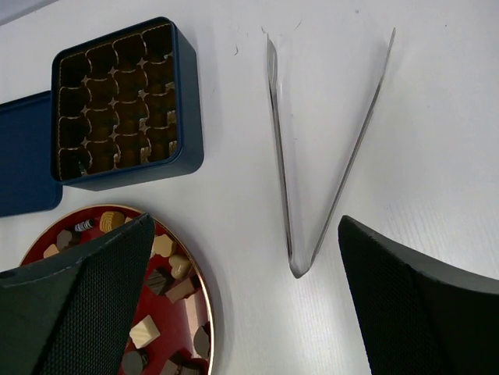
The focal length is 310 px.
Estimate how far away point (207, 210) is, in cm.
36.9
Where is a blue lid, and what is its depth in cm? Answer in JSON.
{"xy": [28, 187], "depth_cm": 45.6}
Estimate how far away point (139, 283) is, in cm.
13.1
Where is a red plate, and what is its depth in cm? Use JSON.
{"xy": [177, 320], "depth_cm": 35.2}
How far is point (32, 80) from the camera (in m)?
0.492
